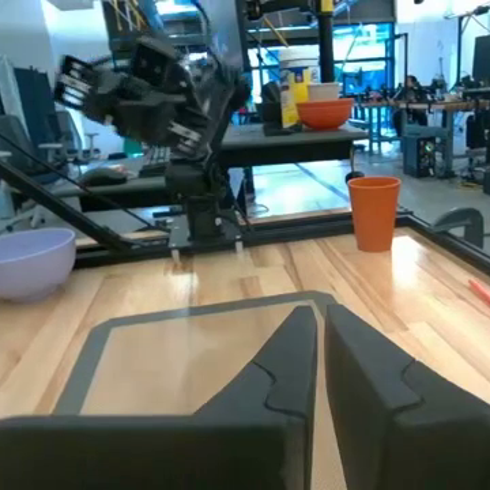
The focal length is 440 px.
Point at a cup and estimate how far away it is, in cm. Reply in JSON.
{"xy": [373, 211], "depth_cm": 67.8}
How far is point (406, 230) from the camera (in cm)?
78.8
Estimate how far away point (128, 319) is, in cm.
54.4
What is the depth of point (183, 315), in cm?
54.5
